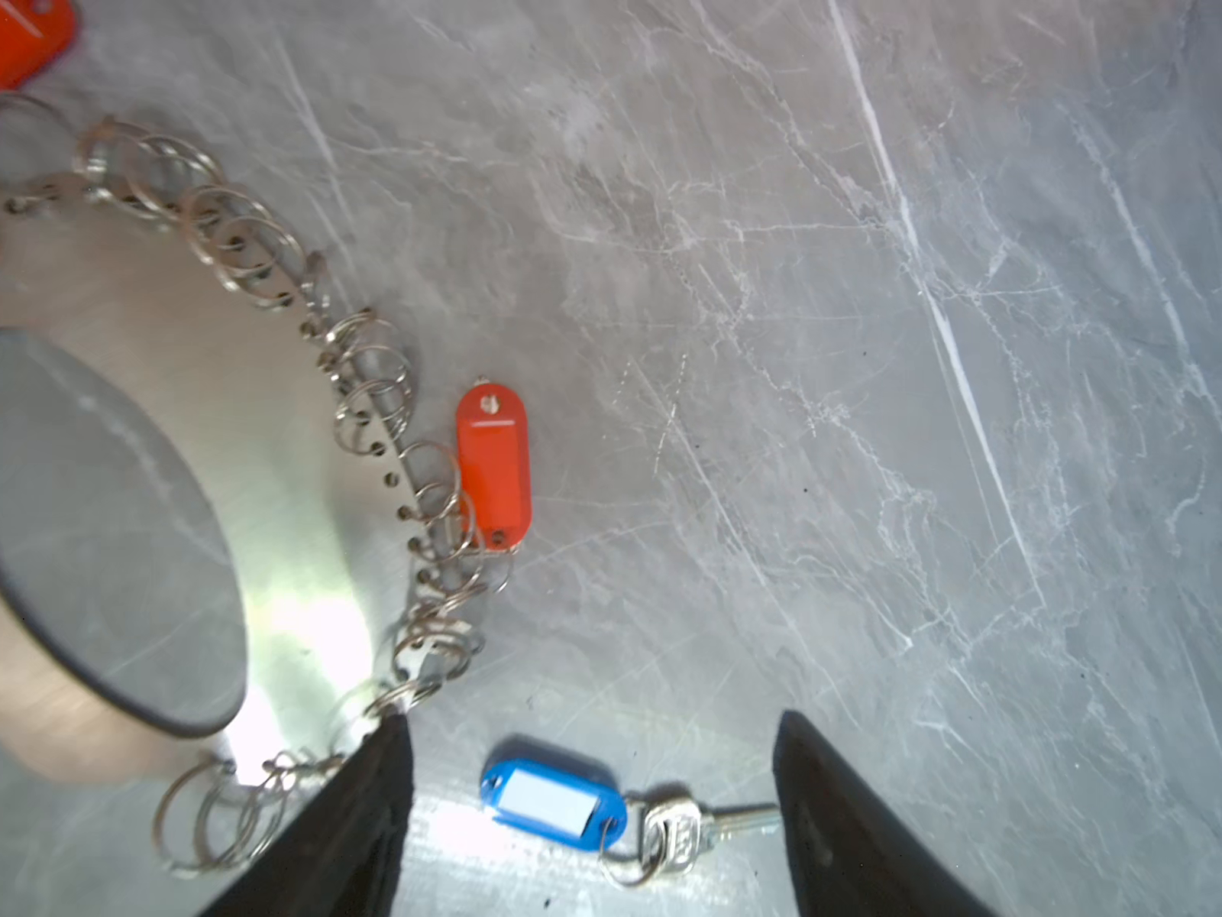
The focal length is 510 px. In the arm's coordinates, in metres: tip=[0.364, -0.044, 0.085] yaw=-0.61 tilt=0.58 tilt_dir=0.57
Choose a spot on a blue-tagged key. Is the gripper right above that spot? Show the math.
Blue-tagged key: pixel (540, 800)
Where the gripper would land: (534, 633)
Gap right in the picture ≈ 0.002 m
Gap up in the picture ≈ -0.048 m
Picture right, in the arm's axes = (cos(yaw), sin(yaw)) = (cos(-0.61), sin(-0.61)) = (0.820, -0.573)
Picture up, in the arm's axes = (-sin(yaw), cos(yaw)) = (0.573, 0.820)
Move = gap right × picture right + gap up × picture up = 0.002 × (0.820, -0.573) + (-0.048) × (0.573, 0.820) = (-0.026, -0.041) m
Goal = tip + move = (0.364, -0.044) + (-0.026, -0.041) = (0.338, -0.085) m
Distance to move = √((-0.026)² + (-0.041)²) = 0.049 m
Lined up (within 0.02 m)? 0.049 ≥ 0.02, so no
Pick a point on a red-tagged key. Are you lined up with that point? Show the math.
Red-tagged key: pixel (489, 412)
Where the gripper would land: (534, 633)
Gap right in the picture ≈ -0.015 m
Gap up in the picture ≈ 0.067 m
Picture right, in the arm's axes = (cos(yaw), sin(yaw)) = (cos(-0.61), sin(-0.61)) = (0.820, -0.573)
Picture up, in the arm's axes = (-sin(yaw), cos(yaw)) = (0.573, 0.820)
Move = gap right × picture right + gap up × picture up = -0.015 × (0.820, -0.573) + 0.067 × (0.573, 0.820) = (0.026, 0.064) m
Goal = tip + move = (0.364, -0.044) + (0.026, 0.064) = (0.390, 0.020) m
Distance to move = √(0.026² + 0.064²) = 0.069 m
Lined up (within 0.02 m)? 0.069 ≥ 0.02, so no
